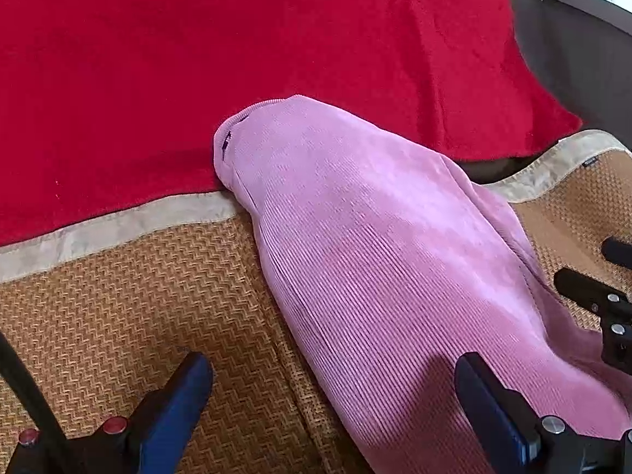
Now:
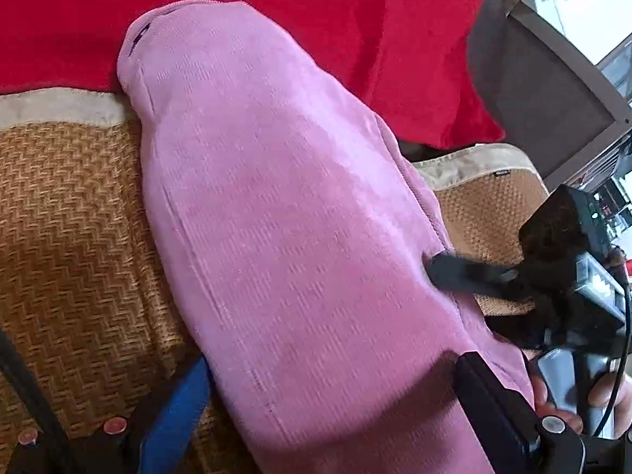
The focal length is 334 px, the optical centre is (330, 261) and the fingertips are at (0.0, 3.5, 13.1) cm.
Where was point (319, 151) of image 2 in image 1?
[382, 213]
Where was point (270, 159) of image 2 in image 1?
[346, 229]
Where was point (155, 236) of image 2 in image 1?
[277, 302]
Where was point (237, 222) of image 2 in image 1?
[331, 282]
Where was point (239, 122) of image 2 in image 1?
[317, 206]
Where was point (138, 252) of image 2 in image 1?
[268, 315]
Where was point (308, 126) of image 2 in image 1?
[370, 195]
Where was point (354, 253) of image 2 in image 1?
[419, 286]
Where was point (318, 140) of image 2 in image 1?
[381, 204]
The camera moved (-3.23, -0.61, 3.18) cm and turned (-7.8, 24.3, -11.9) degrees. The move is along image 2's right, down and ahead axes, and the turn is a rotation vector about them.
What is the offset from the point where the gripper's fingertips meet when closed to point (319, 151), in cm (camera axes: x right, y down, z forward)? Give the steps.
In image 1: (382, 213)
Lens distortion: small
Without the rotation = (382, 213) rotated by (7.8, -24.3, 11.9) degrees = (252, 161)
Disparity in x = 252 - 319 = -67 px
Pixels from centre = 252 - 330 = -78 px
Depth = (focal length · move right - pixels from centre · move ahead) / disparity = (334 · (-3.23) - (-78) · 3.18) / (-67) = (-1078.82 - (-248.04)) / (-67) = -830.78 / (-67) = 12.4 cm
Right of the camera = (x - centre x) · depth / focal length = (319 - 330) · 12.4 / 334 = -0.4 cm
Down from the camera = (y - centre y) · depth / focal length = (151 - 261) · 12.4 / 334 = -4.1 cm
Offset = (right, down, depth) - fingertips = (-0.4, -4.1, 12.4) - (0.0, 3.5, 13.1) = (-0.4, -7.6, -0.7) cm
Between the fingers? no
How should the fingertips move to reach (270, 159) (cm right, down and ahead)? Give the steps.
In image 1: (346, 229)
Lens distortion: small
Without the rotation = (346, 229) rotated by (7.8, -24.3, 11.9) degrees = (210, 167)
Disparity in x = 210 - 270 = -60 px
Pixels from centre = 210 - 330 = -120 px
Depth = (focal length · move right - pixels from centre · move ahead) / disparity = (334 · (-3.23) - (-120) · 3.18) / (-60) = (-1078.82 - (-381.6)) / (-60) = -697.22 / (-60) = 11.6 cm
Right of the camera ≈ -2.2 cm
Down from the camera ≈ -3.7 cm
Offset = (right, down, depth) - fingertips = (-2.2, -3.7, 11.6) - (0.0, 3.5, 13.1) = (-2.2, -7.2, -1.5) cm
Between the fingers? no
